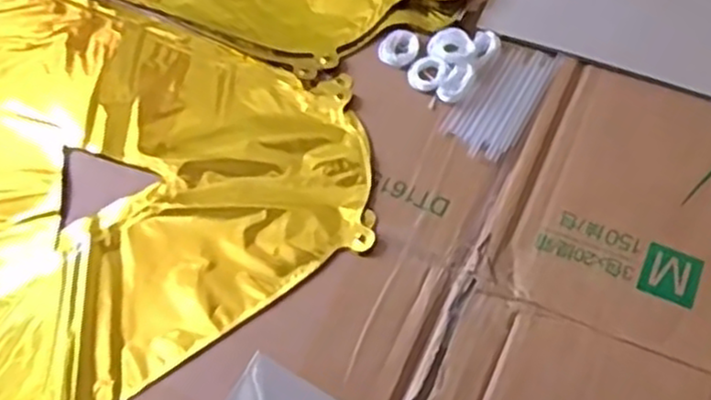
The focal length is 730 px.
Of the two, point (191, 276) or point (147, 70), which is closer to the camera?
point (191, 276)

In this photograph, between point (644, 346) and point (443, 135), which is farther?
point (443, 135)

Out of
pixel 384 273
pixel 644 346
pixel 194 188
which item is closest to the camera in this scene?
pixel 644 346

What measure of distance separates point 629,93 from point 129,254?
34.1 cm

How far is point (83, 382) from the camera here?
43.8 centimetres

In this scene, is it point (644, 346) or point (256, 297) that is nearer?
point (644, 346)

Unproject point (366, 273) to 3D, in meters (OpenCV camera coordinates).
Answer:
(0.008, 0.044, 0.444)

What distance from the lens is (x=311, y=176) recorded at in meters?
0.481

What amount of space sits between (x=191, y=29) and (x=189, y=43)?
1.4cm

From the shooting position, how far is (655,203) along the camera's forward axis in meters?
0.441

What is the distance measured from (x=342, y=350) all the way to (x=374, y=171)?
0.389 ft

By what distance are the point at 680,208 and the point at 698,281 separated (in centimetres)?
4.9

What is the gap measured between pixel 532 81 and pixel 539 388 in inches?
8.22

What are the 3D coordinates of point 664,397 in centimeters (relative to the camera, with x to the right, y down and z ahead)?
(17.0, 10.8, 38.5)

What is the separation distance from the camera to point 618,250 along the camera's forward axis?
1.408 ft

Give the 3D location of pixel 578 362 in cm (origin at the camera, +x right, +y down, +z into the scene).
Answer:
(12.6, 9.1, 40.0)

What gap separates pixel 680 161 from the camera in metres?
0.452

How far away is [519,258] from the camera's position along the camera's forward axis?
1.430 ft

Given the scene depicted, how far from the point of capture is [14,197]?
502mm

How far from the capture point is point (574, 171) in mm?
458

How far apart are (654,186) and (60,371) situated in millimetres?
373

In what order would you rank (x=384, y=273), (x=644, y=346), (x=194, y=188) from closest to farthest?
(x=644, y=346) < (x=384, y=273) < (x=194, y=188)

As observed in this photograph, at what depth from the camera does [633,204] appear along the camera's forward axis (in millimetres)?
442
